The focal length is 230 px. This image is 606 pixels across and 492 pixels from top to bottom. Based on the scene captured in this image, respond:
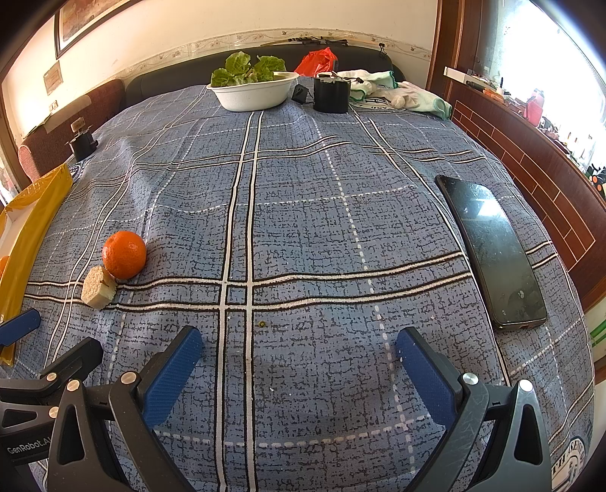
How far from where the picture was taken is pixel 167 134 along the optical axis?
0.876 ft

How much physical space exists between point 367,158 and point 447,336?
16.6cm

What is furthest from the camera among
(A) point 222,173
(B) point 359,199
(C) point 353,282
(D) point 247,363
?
(A) point 222,173

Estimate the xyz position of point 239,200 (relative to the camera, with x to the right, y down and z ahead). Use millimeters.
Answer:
(-47, -48, 173)

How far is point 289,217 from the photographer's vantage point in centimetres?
16.3

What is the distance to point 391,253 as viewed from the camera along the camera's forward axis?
14.2 centimetres

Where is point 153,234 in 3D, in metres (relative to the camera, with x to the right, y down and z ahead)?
(-0.106, -0.020, 0.145)

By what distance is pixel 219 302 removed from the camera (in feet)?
0.400

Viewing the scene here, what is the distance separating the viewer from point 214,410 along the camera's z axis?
0.290 feet

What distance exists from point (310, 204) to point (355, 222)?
0.036 meters

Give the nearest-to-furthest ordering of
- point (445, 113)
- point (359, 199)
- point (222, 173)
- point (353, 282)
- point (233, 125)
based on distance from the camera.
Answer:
point (353, 282)
point (359, 199)
point (222, 173)
point (233, 125)
point (445, 113)

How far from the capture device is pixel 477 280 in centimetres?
12.4

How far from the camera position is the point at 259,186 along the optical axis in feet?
0.605

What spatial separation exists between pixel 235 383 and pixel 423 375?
0.085 meters

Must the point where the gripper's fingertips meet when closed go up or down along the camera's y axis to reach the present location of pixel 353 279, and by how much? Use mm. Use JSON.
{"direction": "up", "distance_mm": 26}

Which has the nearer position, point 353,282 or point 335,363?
point 335,363

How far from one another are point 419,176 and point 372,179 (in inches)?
2.18

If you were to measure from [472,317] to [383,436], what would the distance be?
0.084 m

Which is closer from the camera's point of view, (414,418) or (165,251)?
(414,418)

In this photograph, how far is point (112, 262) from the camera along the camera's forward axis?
0.114 metres

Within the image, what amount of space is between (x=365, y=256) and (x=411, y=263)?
3.0 centimetres

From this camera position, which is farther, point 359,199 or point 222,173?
point 222,173

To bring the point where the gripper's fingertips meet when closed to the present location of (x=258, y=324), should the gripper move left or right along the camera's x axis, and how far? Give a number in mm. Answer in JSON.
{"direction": "left", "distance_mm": 22}

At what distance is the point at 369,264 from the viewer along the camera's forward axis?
139 millimetres

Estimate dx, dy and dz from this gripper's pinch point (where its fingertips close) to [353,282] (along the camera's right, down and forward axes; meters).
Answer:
(0.030, -0.025, 0.003)

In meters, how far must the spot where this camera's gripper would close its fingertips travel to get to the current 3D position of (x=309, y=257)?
0.041

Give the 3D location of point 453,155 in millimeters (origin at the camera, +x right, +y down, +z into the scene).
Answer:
(198, -137, 227)
